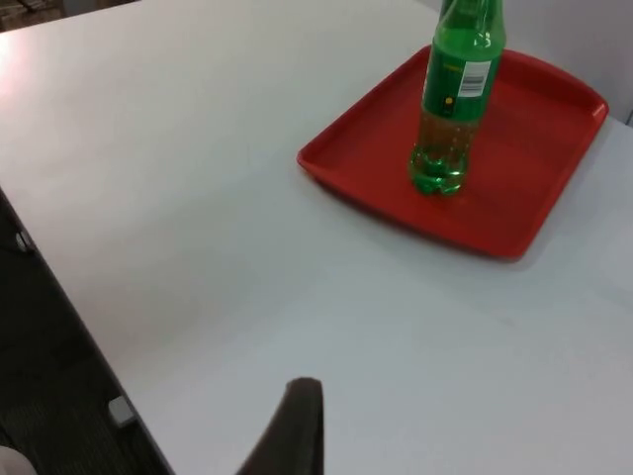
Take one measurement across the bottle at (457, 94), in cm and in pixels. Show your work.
Actual size ≈ 6.0 cm
Edge pixels: (423, 88), (487, 101)
Apparent size = √((487 - 423)² + (101 - 88)²) = 65 px
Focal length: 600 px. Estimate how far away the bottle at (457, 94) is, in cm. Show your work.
Depth = focal length · actual size / apparent size = 600 · 6.0 / 65 = 55.4 cm
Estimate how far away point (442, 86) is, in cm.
54.9
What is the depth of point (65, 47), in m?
0.826
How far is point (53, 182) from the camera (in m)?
0.625
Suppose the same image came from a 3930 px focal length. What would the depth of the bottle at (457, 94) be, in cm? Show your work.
Depth = focal length · actual size / apparent size = 3930 · 6.0 / 65 = 362.8 cm
